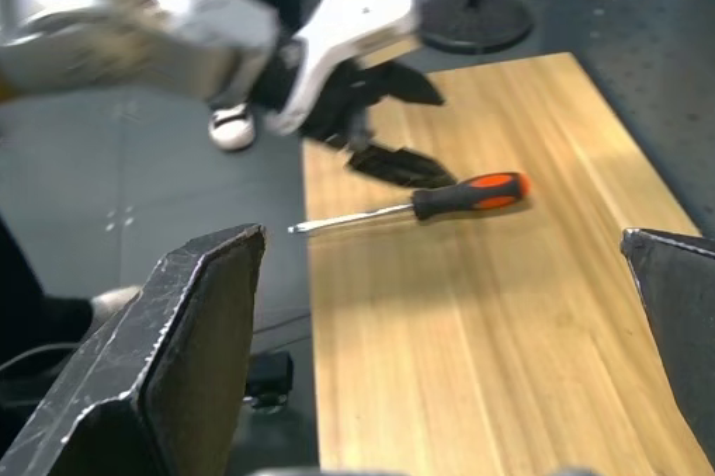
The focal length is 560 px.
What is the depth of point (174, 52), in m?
0.287
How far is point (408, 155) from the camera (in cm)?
38.5
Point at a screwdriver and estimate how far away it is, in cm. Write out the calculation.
Pixel: (489, 191)
Opposite edges: (298, 223), (528, 185)
Apparent size = √((528 − 298)² + (223 − 185)²) = 233 px
Real size ≈ 17.7 cm
Distance = focal length × real size / apparent size = 560 × 17.7 / 233 = 42.5 cm
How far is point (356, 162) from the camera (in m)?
0.366
